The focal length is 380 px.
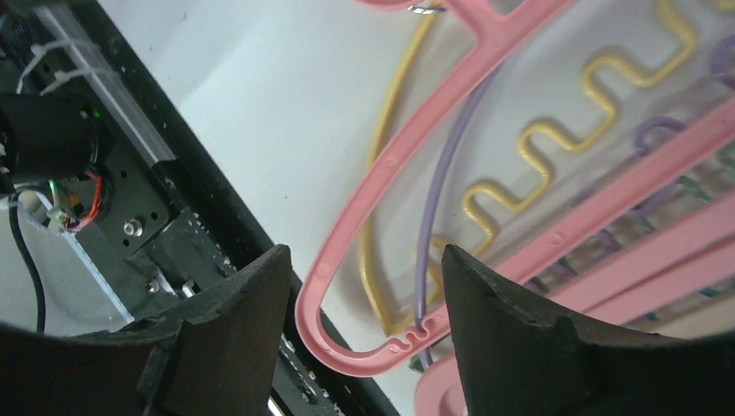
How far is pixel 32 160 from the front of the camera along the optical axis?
9.63 inches

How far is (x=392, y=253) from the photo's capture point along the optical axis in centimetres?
25.6

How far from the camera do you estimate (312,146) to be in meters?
0.255

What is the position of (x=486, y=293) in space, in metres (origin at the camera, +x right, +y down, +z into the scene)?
(0.030, 0.022, 0.095)

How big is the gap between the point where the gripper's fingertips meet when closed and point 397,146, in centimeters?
8.6

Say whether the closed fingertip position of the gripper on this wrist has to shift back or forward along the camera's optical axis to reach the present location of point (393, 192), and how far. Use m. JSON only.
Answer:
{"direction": "forward", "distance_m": 0.098}

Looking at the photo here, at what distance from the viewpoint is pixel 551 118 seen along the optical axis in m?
0.214

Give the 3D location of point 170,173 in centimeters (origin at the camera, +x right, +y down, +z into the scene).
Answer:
(-15.7, -2.7, 29.1)

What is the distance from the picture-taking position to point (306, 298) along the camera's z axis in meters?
0.244

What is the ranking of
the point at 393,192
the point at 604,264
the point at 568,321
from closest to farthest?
the point at 568,321, the point at 604,264, the point at 393,192

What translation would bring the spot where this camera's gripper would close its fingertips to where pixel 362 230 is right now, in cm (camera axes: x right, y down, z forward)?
(-0.4, -0.1, 10.5)

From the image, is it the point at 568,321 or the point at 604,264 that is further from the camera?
the point at 604,264

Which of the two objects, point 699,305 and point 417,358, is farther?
point 417,358

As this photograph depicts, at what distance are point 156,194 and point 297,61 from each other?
150mm

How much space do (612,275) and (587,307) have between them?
2.2 centimetres

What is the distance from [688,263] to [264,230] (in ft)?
0.847

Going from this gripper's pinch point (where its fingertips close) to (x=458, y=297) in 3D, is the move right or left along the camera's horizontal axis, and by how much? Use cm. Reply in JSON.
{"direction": "right", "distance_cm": 3.0}

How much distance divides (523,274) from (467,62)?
0.119 meters

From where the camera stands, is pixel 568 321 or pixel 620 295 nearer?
pixel 568 321

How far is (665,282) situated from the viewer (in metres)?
0.192

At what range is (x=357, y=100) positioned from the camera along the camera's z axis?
0.790 feet

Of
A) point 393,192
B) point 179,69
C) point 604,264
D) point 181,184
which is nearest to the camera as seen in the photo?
point 604,264

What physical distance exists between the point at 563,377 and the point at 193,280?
30.2 cm

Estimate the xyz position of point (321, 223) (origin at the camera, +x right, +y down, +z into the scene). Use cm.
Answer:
(-3.5, 1.1, 26.6)

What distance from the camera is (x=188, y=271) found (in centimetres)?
30.1

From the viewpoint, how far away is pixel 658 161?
0.184 meters

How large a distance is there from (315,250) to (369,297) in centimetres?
5.1
